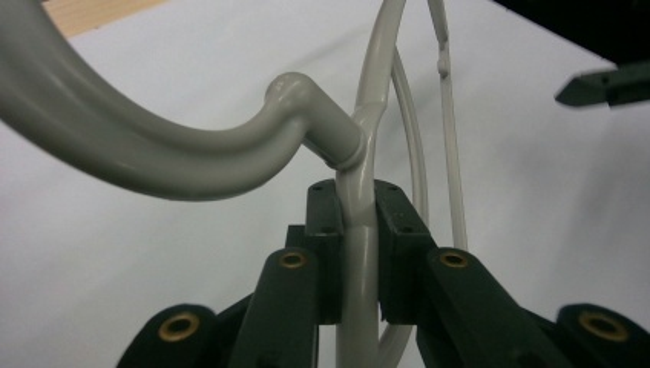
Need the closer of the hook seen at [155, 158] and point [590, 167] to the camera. the hook seen at [155, 158]
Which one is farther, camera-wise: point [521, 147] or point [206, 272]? point [521, 147]
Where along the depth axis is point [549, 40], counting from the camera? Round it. 39 centimeters
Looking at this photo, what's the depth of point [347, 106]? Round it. 29 centimeters
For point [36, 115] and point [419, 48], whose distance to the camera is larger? point [419, 48]
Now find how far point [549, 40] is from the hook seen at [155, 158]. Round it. 48 centimeters
